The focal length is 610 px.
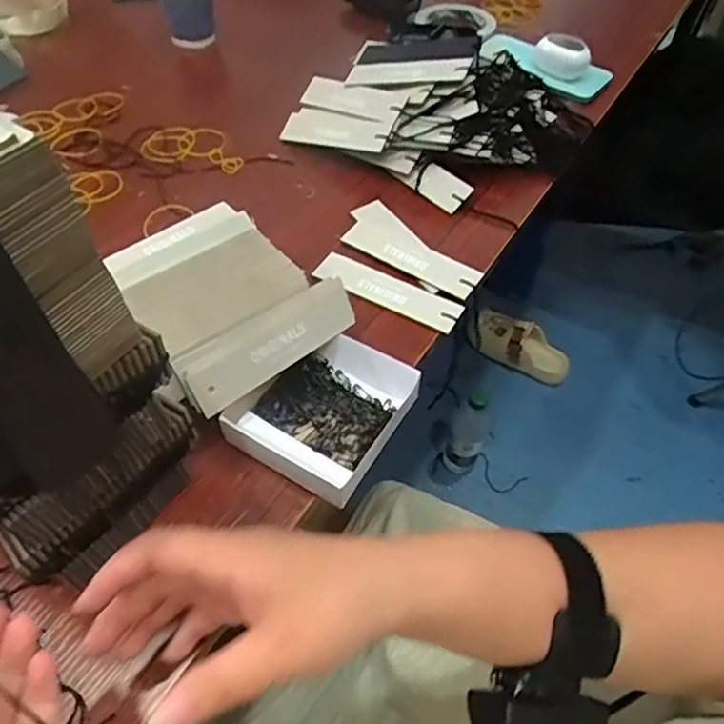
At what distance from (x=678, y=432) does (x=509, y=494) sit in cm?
41.7

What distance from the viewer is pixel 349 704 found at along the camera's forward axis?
52.1cm

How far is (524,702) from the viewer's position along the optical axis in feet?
1.006

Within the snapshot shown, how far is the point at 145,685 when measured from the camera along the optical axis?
324mm

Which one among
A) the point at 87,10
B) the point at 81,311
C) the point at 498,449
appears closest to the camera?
the point at 81,311

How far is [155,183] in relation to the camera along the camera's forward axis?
0.596 metres

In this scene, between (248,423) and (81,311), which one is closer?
(81,311)

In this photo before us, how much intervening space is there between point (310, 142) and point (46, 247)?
43.6 cm

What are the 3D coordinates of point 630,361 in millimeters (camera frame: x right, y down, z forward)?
(608, -1, 1379)

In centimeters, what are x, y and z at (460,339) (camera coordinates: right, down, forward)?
(23.2, -5.3, 143.3)

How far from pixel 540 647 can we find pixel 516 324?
115.8 cm

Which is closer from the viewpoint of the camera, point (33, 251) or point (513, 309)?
point (33, 251)

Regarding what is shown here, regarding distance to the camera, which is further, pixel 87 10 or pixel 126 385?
pixel 87 10

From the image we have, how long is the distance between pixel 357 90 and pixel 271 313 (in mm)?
333

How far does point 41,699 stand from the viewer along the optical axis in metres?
0.248

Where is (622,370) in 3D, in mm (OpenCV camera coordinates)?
(591, 18, 1382)

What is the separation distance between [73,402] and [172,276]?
233 mm

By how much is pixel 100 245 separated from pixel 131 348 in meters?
0.311

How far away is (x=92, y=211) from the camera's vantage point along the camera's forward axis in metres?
0.576

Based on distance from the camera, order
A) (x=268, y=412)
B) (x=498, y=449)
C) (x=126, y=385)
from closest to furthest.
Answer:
(x=126, y=385)
(x=268, y=412)
(x=498, y=449)

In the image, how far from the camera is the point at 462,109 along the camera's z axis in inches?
23.56

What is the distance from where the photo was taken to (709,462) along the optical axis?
126.1cm

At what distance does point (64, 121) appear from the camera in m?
0.666
